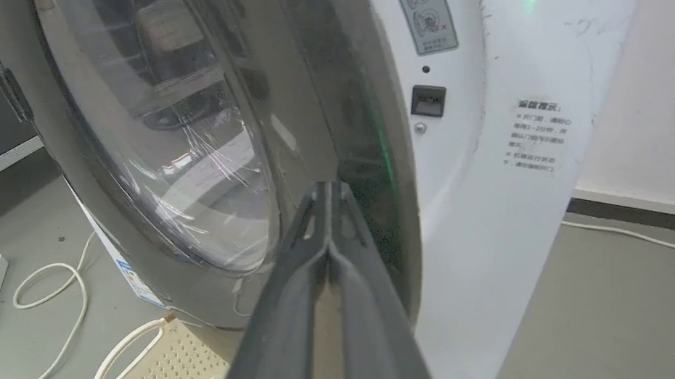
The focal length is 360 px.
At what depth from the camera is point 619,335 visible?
60.6 centimetres

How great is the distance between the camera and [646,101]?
0.648 m

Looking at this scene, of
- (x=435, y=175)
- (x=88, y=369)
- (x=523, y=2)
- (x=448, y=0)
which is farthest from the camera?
(x=88, y=369)

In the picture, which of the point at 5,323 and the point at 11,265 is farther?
the point at 11,265

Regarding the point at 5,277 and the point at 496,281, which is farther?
the point at 5,277

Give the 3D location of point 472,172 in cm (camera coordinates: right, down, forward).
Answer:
(9.3, -1.2, 25.1)

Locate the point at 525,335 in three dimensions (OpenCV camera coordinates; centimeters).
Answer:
(31.6, 24.6, 62.0)

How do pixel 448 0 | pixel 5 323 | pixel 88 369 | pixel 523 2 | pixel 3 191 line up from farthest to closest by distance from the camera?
pixel 3 191 > pixel 5 323 > pixel 88 369 > pixel 448 0 > pixel 523 2

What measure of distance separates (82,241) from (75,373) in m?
0.386

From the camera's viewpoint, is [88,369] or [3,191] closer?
[88,369]

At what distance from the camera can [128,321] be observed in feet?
2.217

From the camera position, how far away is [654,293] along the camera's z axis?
0.658m

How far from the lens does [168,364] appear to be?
520mm

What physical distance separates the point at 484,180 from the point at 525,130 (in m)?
0.045

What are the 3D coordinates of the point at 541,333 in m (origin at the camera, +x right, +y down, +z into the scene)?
(0.344, 0.243, 0.619)

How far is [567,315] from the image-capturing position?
641 mm

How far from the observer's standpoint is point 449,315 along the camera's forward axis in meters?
0.351

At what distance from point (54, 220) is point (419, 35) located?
1133 millimetres

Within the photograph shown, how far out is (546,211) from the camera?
246mm

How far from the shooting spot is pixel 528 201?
0.810 ft

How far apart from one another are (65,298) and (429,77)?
867 millimetres

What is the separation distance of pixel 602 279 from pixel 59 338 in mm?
1045

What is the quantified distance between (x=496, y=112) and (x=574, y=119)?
0.042m
